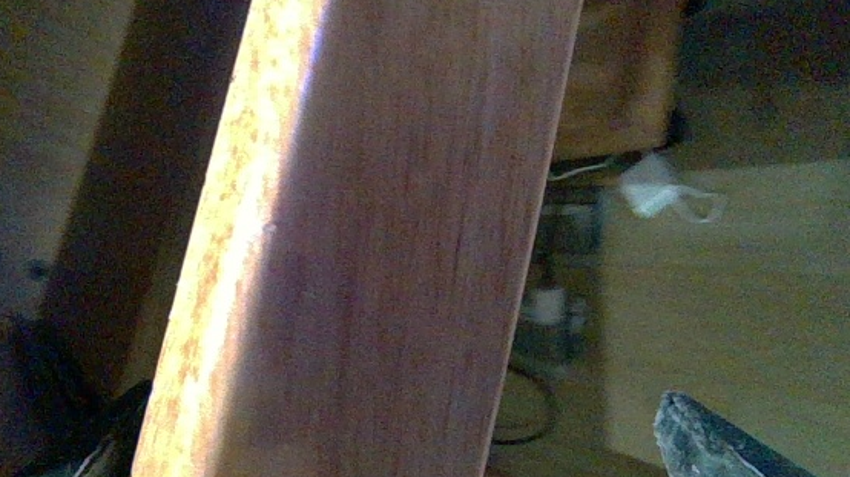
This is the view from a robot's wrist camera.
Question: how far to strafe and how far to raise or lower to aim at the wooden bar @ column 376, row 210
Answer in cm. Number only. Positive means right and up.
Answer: (-0.7, 4.1)

